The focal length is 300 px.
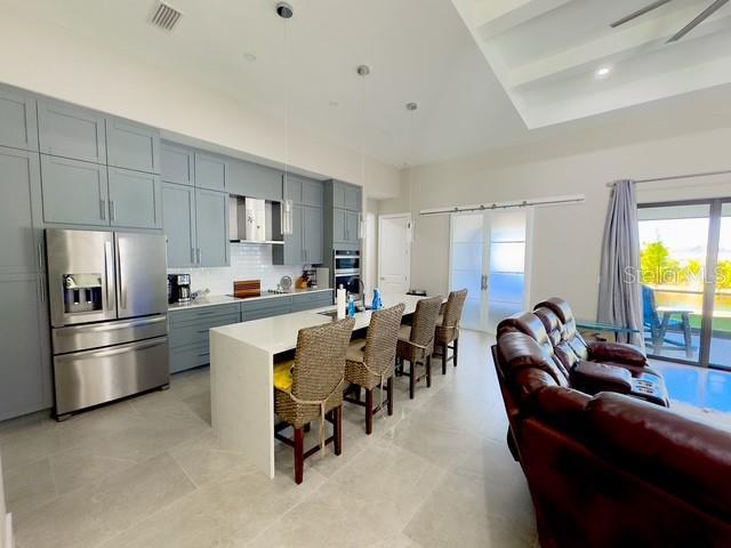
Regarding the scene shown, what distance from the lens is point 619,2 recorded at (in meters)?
2.67

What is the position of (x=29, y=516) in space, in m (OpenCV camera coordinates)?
(-1.84, 1.33, 1.66)

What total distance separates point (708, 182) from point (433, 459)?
4618 millimetres

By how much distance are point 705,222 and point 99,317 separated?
6.78 meters

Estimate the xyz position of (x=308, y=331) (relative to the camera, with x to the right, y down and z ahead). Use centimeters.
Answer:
(-33, 34, 179)

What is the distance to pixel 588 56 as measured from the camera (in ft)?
10.6

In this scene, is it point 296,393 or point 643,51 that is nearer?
point 296,393

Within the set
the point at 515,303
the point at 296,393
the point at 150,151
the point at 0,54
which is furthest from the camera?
the point at 515,303

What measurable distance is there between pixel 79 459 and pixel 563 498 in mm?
2954

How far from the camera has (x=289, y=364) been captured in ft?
7.28

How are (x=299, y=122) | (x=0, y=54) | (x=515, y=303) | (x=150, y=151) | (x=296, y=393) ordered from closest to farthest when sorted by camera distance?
(x=296, y=393) → (x=0, y=54) → (x=150, y=151) → (x=299, y=122) → (x=515, y=303)

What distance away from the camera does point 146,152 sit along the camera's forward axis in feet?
9.87

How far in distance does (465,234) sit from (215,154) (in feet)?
13.8

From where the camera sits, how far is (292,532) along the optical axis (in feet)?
5.24

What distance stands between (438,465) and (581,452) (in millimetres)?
1206

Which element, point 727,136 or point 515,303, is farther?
point 515,303

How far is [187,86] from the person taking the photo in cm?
326

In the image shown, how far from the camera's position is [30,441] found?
7.50 feet

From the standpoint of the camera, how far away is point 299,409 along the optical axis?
188 cm

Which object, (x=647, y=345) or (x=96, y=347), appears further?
(x=647, y=345)

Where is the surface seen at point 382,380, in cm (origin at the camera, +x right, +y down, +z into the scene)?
(13, 86, 246)

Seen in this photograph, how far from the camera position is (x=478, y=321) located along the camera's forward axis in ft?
18.3

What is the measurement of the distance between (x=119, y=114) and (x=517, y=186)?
17.1ft
